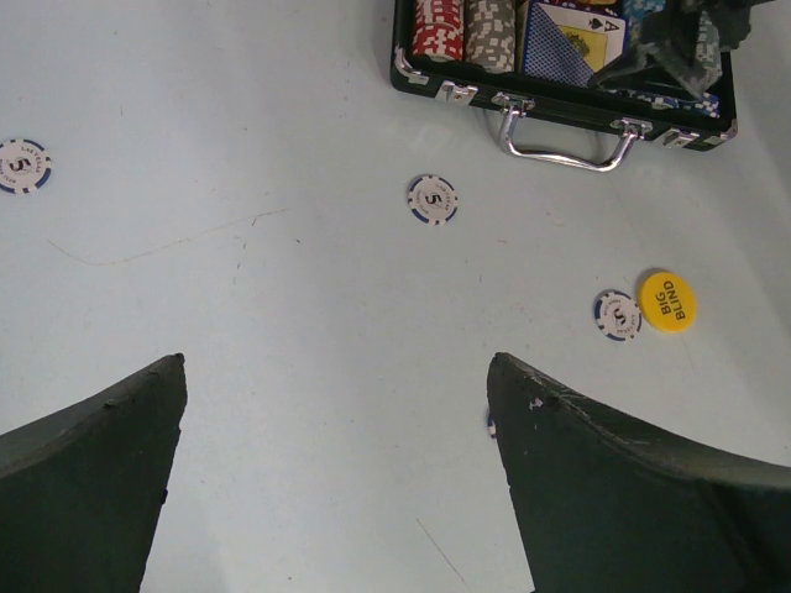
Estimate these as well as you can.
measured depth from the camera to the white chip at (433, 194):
16.4 in
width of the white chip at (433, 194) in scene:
1.6 in
